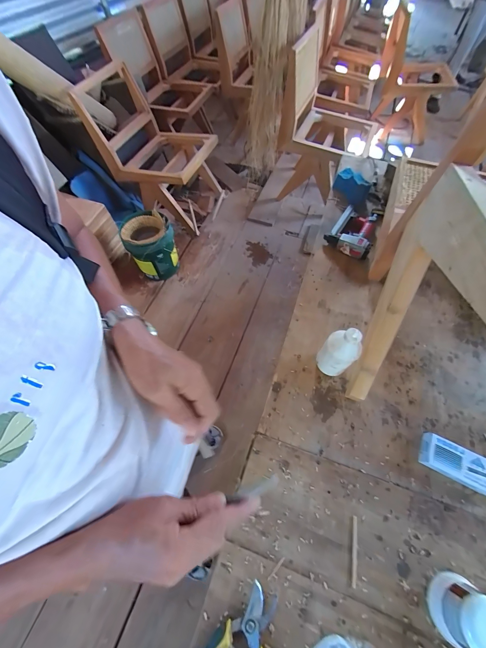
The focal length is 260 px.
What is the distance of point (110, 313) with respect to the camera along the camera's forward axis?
11.81 inches

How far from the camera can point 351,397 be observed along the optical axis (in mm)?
616

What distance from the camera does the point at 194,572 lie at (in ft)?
3.293

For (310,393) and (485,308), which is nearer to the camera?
(485,308)

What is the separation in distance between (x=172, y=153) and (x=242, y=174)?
24.95 inches

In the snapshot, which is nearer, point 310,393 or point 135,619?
point 310,393

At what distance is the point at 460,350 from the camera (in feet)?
2.250

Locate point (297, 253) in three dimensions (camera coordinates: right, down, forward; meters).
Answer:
(0.385, -0.496, 1.856)

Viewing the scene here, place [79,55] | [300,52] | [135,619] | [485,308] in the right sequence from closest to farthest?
[485,308] < [135,619] < [300,52] < [79,55]

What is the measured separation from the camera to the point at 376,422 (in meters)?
0.597

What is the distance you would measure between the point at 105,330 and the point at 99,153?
194.6 cm

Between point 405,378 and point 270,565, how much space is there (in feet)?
1.635

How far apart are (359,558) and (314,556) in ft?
0.270

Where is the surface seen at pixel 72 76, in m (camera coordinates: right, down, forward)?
(-1.241, -1.803, 1.908)

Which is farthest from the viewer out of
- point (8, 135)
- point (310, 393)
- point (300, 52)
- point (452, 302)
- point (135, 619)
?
point (300, 52)

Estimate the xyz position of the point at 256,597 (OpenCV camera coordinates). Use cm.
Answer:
(2.4, 46.6, 44.6)

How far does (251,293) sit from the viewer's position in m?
1.716

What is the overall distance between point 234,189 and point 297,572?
2514 millimetres

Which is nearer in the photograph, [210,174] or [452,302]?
[452,302]

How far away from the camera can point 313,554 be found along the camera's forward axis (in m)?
0.483

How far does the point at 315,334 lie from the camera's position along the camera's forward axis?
703 mm

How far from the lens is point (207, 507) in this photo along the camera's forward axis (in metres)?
0.269

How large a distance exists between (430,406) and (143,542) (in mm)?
657
